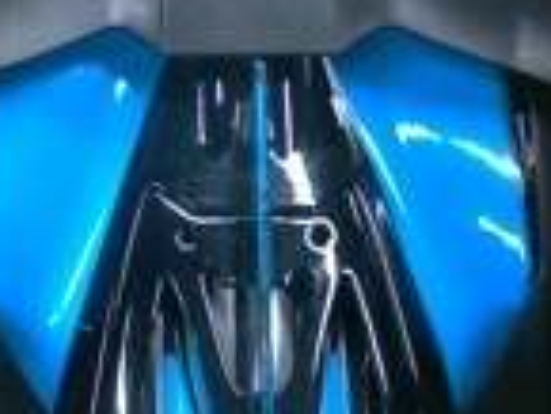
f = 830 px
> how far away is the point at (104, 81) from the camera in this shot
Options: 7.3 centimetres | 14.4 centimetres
7.3 centimetres
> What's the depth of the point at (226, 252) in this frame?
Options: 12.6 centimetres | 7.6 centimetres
7.6 centimetres
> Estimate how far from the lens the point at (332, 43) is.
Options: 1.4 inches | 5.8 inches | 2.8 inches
2.8 inches
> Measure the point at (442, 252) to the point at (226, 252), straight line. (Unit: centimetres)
1.9 centimetres
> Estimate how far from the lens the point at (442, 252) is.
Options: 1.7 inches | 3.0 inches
3.0 inches
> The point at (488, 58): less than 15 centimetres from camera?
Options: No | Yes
Yes
